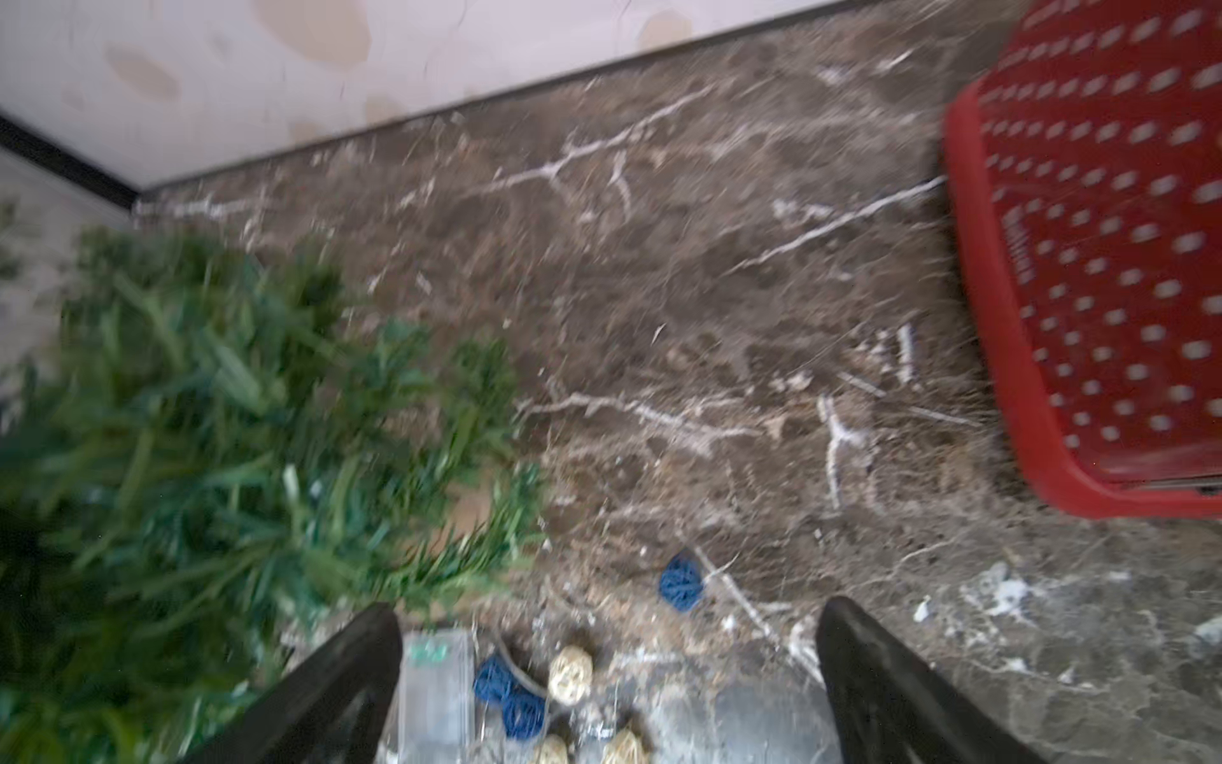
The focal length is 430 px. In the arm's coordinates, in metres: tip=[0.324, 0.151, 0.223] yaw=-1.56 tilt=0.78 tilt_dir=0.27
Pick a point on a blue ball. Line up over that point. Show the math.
Blue ball: at (681, 587)
Spot straight below the gripper: (687, 551)
Offset right in the image ≈ -0.002 m
Offset up in the image ≈ -0.018 m
Image right, in the arm's axes = (cos(yaw), sin(yaw)) = (cos(-1.56), sin(-1.56)) = (0.011, -1.000)
Image up, in the arm's axes = (-sin(yaw), cos(yaw)) = (1.000, 0.011)
Move = offset right × image right + offset up × image up = -0.002 × (0.011, -1.000) + (-0.018) × (1.000, 0.011) = (-0.018, 0.002) m
New position = tip + move = (0.324, 0.151) + (-0.018, 0.002) = (0.306, 0.153) m
Distance to move = √((-0.018)² + 0.002²) = 0.018 m
Lined up before the move (within 0.02 m)? 0.018 < 0.02, so yes
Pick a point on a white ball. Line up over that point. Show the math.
White ball: at (570, 675)
Spot straight below the gripper: (687, 551)
Offset right in the image ≈ -0.077 m
Offset up in the image ≈ -0.070 m
Image right, in the arm's axes = (cos(yaw), sin(yaw)) = (cos(-1.56), sin(-1.56)) = (0.011, -1.000)
Image up, in the arm's axes = (-sin(yaw), cos(yaw)) = (1.000, 0.011)
Move = offset right × image right + offset up × image up = -0.077 × (0.011, -1.000) + (-0.070) × (1.000, 0.011) = (-0.071, 0.076) m
New position = tip + move = (0.324, 0.151) + (-0.071, 0.076) = (0.253, 0.227) m
Distance to move = √((-0.071)² + 0.076²) = 0.104 m
Lined up before the move (within 0.02 m)? 0.104 ≥ 0.02, so no
